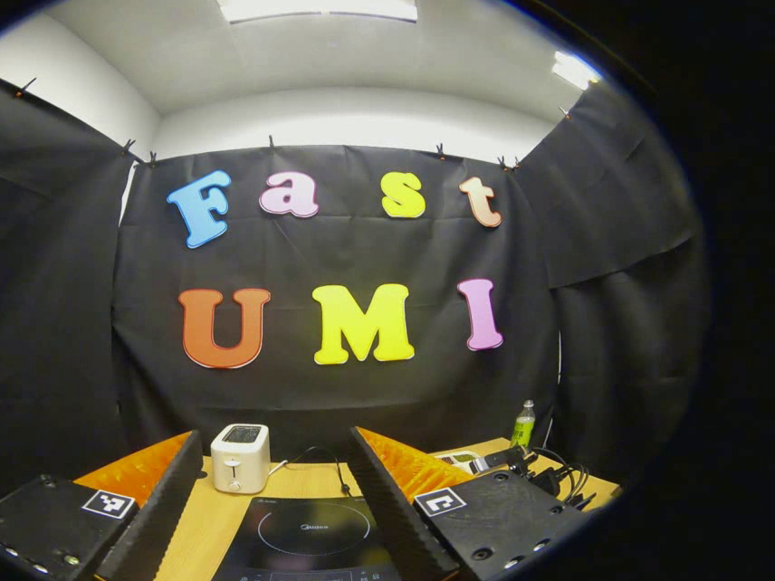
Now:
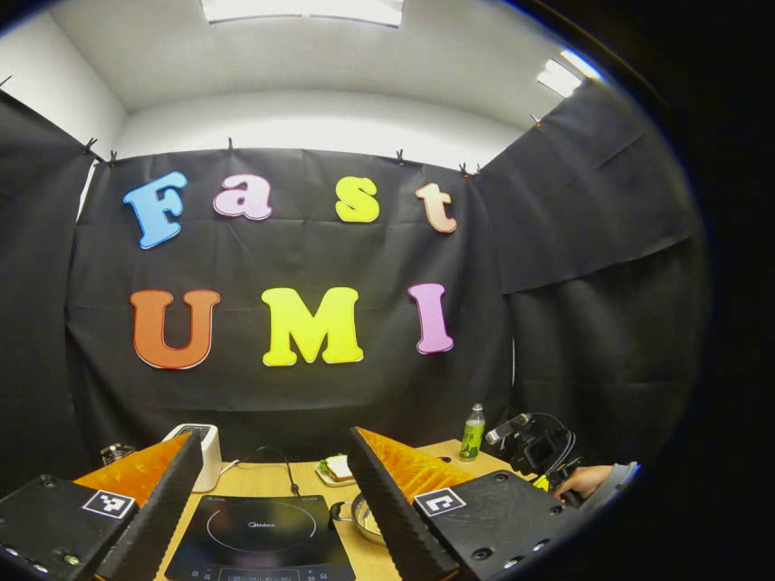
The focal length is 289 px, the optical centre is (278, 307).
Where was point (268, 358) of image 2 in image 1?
[319, 357]
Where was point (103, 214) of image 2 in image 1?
[147, 214]
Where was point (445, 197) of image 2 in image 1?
[488, 191]
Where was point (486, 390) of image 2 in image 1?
[536, 386]
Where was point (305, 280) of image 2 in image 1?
[356, 278]
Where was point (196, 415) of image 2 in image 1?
[247, 415]
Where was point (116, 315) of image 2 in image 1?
[164, 315]
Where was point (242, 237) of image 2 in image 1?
[290, 235]
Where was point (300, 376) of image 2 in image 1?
[351, 374]
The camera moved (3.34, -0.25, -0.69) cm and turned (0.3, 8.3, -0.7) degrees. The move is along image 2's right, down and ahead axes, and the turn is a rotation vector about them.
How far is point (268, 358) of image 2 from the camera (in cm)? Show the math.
In image 1: (319, 357)
Lens distortion: too large to triangulate
Depth by eye: about 91.6 cm
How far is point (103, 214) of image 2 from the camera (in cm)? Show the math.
In image 1: (147, 214)
Lens distortion: too large to triangulate
Depth by eye: about 100.3 cm
